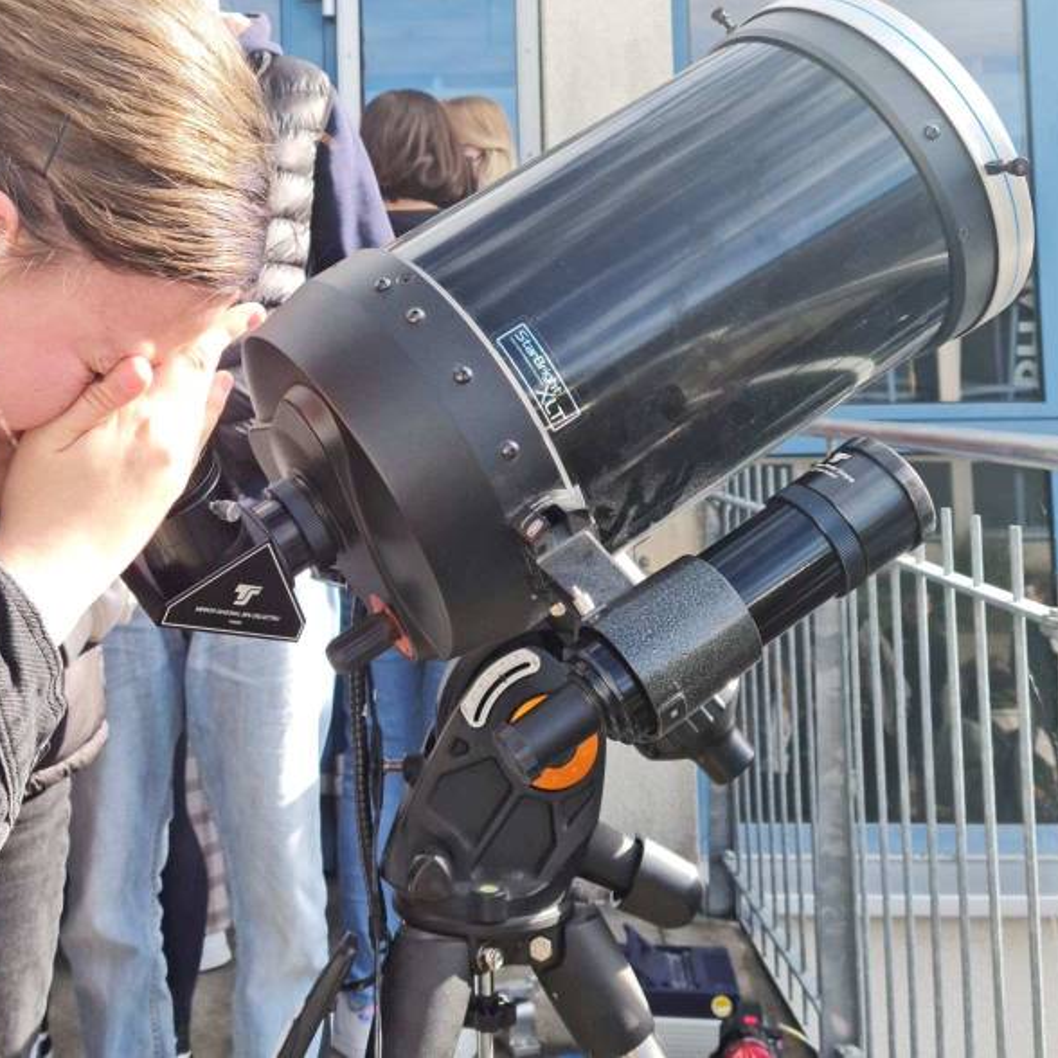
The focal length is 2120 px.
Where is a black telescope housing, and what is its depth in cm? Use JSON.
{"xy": [634, 317], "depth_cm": 103.1}
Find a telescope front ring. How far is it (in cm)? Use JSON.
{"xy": [954, 107], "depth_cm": 106.4}
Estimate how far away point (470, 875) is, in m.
1.102
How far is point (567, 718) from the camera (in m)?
1.009
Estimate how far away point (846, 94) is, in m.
1.080
